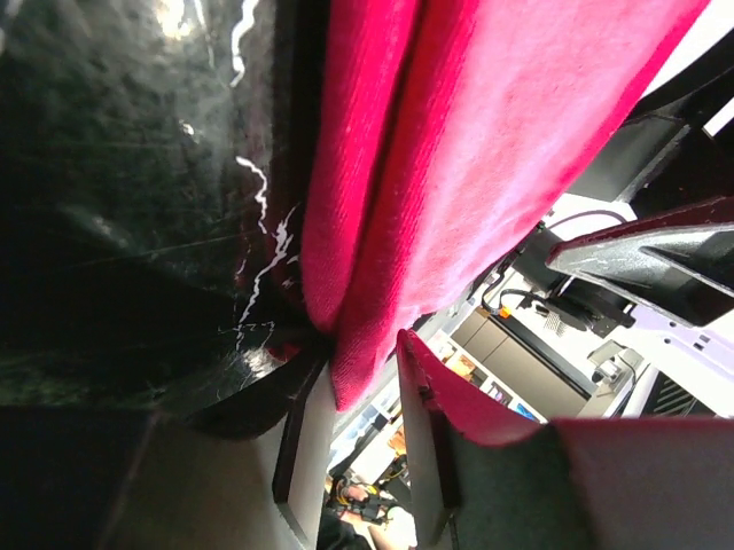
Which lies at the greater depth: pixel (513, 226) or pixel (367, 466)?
pixel (367, 466)

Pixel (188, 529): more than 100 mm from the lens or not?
No.

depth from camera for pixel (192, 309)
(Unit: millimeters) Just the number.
73

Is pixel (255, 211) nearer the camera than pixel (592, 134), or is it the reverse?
pixel (255, 211)

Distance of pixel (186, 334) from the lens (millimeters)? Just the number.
77

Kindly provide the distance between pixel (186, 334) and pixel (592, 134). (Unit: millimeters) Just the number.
164

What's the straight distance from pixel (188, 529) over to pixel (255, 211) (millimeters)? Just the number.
43

